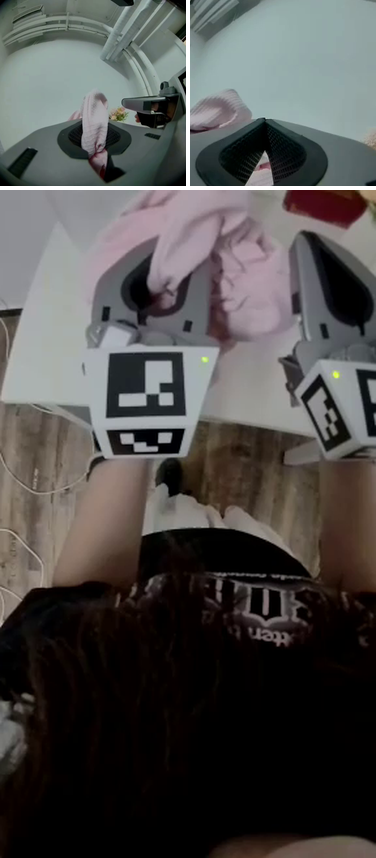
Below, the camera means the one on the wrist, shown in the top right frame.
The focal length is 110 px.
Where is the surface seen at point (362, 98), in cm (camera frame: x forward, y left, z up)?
(48.3, -38.4, -4.4)

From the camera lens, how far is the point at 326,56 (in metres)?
0.608

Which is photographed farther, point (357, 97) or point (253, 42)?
point (253, 42)

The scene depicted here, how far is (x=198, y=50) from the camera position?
170.4cm

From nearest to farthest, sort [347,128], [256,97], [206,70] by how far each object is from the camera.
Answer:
[347,128] < [256,97] < [206,70]

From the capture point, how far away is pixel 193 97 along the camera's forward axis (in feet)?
4.465

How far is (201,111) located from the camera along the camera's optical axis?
0.424ft

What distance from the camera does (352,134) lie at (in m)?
0.474

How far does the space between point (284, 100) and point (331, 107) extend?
0.272 meters

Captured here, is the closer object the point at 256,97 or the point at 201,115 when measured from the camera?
the point at 201,115

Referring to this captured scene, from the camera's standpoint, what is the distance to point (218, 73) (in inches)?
44.87

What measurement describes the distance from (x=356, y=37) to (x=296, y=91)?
1.601 feet

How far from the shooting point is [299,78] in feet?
2.180

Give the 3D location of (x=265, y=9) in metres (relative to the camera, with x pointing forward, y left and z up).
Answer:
(1.029, 0.181, 0.994)

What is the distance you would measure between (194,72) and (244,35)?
1.432 m

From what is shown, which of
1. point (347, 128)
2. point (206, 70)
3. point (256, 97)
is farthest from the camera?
point (206, 70)

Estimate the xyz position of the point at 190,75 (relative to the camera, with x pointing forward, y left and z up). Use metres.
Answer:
(1.604, 1.769, 0.251)

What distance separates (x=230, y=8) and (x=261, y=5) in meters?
0.675

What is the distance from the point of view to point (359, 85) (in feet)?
1.637

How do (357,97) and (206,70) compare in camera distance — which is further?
(206,70)

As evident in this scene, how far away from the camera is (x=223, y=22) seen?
5.297 ft

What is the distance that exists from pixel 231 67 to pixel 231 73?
0.076m

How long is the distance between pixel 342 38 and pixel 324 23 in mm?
190
